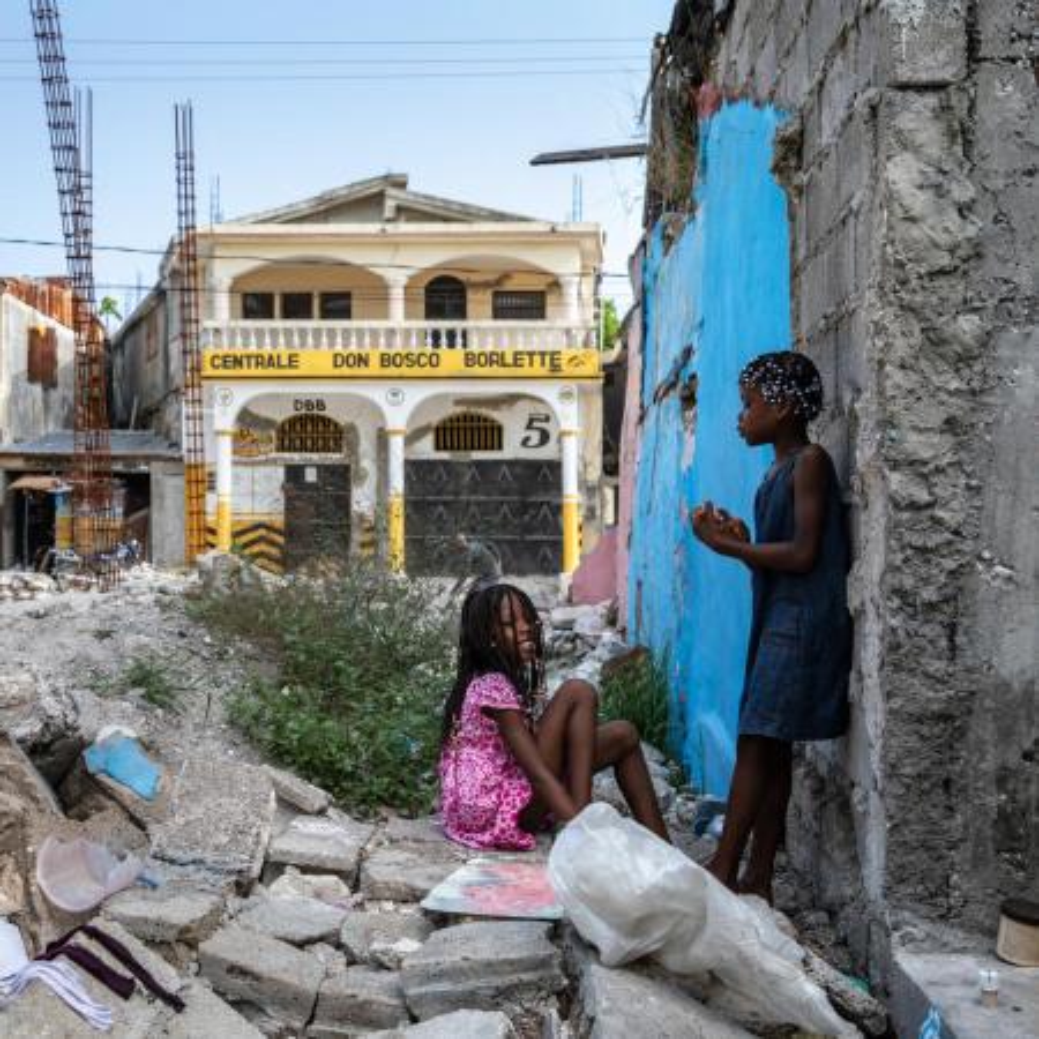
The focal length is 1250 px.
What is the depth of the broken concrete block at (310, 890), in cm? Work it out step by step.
Edge pixels: (267, 886), (354, 902)
Actual size ~ 26.1 cm
Size in pixels = sqrt((354 - 267)**2 + (902 - 886)**2) = 88 px
Depth = focal length * actual size / size in pixels = 1250 * 26.1 / 88 = 370.7 cm
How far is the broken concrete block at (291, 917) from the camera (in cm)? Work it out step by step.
Edge pixels: (244, 905), (339, 935)
Actual size ~ 26.3 cm
Size in pixels = sqrt((339 - 244)**2 + (935 - 905)**2) = 100 px
Depth = focal length * actual size / size in pixels = 1250 * 26.3 / 100 = 328.8 cm
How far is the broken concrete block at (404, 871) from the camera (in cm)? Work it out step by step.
Edge pixels: (363, 860), (457, 866)
Actual size ~ 27.8 cm
Size in pixels = sqrt((457 - 363)**2 + (866 - 860)**2) = 94 px
Depth = focal length * actual size / size in pixels = 1250 * 27.8 / 94 = 369.7 cm
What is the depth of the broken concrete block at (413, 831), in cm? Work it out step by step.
Edge pixels: (381, 832), (442, 831)
Actual size ~ 20.6 cm
Size in pixels = sqrt((442 - 381)**2 + (832 - 831)**2) = 61 px
Depth = focal length * actual size / size in pixels = 1250 * 20.6 / 61 = 422.1 cm
